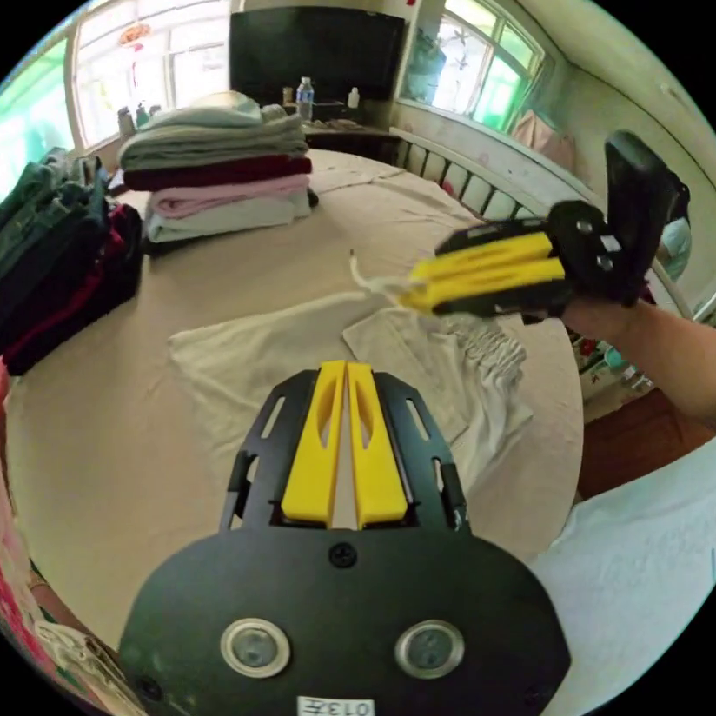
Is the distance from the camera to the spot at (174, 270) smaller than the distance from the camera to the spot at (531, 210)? Yes.
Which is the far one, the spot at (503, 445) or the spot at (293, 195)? The spot at (293, 195).
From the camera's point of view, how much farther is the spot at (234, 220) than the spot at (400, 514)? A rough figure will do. Around 30 centimetres.
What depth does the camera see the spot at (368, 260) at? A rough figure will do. Around 39 centimetres.
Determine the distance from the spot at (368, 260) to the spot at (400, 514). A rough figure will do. Around 39 centimetres.
